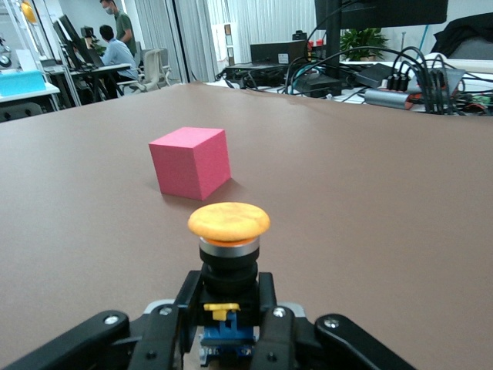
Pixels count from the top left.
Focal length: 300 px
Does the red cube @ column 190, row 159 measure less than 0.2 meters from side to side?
yep

